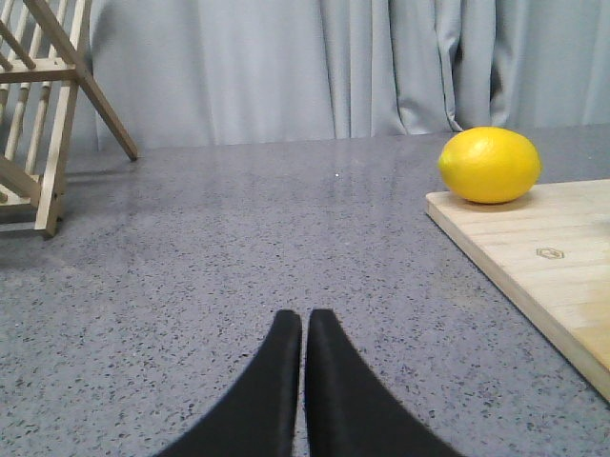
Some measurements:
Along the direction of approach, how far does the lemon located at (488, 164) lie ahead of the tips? Around 10.3 in to go.
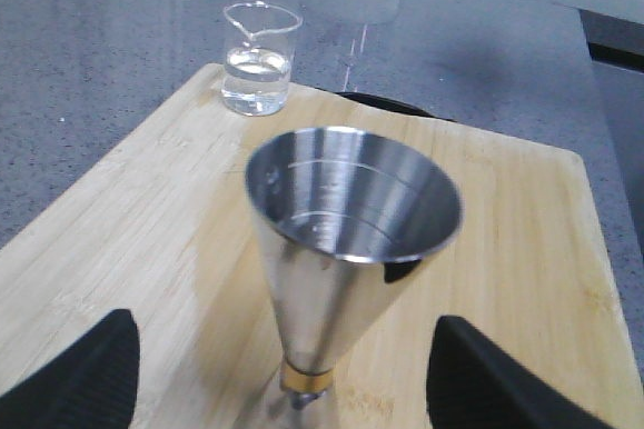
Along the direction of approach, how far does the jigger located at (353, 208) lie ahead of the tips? Around 1.3 in to go.
